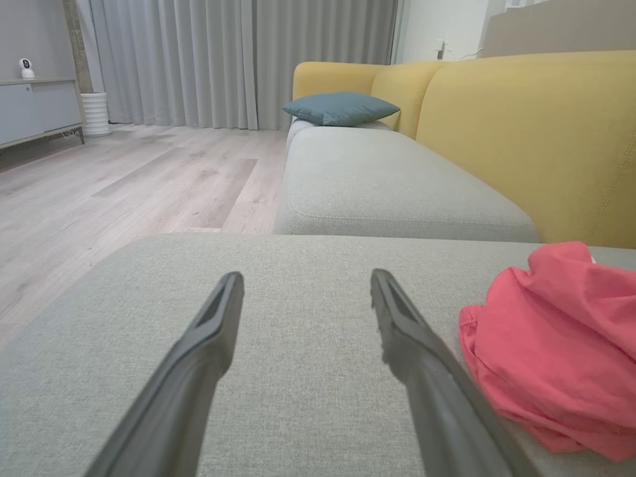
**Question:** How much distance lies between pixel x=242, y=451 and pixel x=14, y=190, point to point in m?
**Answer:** 2.10 m

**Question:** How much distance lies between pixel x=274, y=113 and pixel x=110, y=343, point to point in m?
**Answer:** 3.70 m

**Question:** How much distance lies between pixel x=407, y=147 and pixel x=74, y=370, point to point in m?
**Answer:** 1.18 m

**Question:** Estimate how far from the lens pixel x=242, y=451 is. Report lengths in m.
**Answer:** 0.20 m

